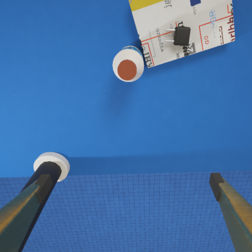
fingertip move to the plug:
right: 7.5 cm / up: 6.6 cm / forward: 30.5 cm
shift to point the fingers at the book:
right: 7.7 cm / up: 10.3 cm
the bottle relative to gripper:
left: 1.5 cm / up: 2.9 cm / forward: 20.9 cm
